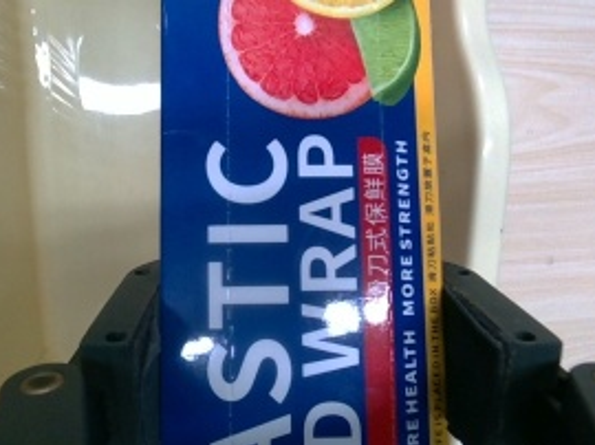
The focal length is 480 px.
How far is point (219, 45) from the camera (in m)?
0.087
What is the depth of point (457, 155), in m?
0.126
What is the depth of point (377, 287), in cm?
8.5
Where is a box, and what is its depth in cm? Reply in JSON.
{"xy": [294, 265], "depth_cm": 8.5}
